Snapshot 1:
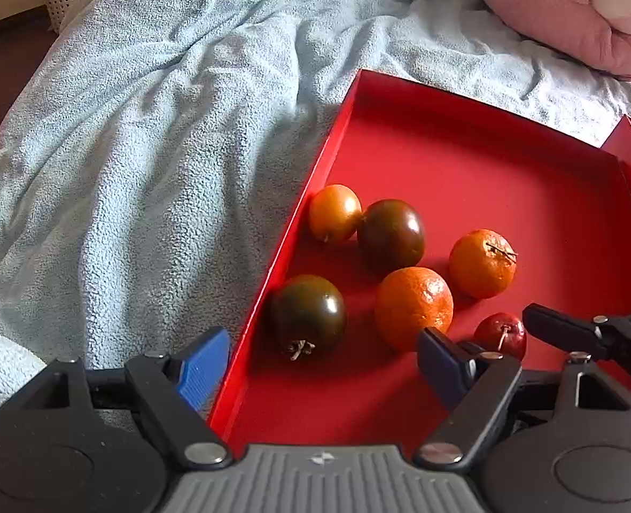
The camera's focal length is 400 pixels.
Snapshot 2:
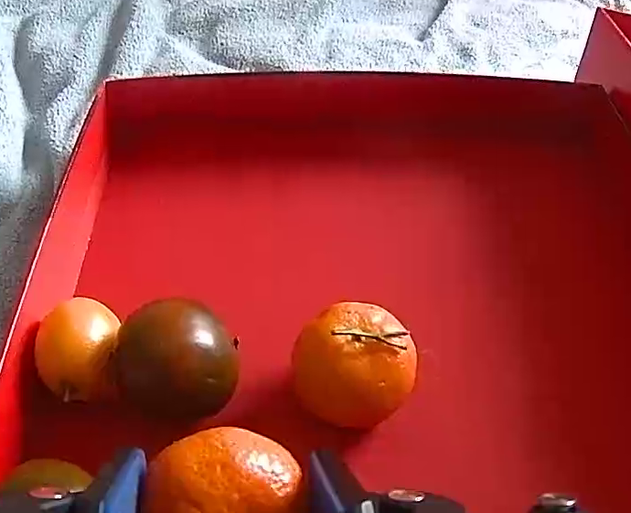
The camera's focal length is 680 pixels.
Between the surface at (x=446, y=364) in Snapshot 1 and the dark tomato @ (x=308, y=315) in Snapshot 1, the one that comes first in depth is the surface at (x=446, y=364) in Snapshot 1.
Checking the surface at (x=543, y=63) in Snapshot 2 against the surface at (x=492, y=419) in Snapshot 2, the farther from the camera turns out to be the surface at (x=543, y=63) in Snapshot 2.
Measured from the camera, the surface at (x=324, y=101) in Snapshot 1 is 0.328m away.
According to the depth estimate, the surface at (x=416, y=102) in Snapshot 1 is 0.308m from the camera.
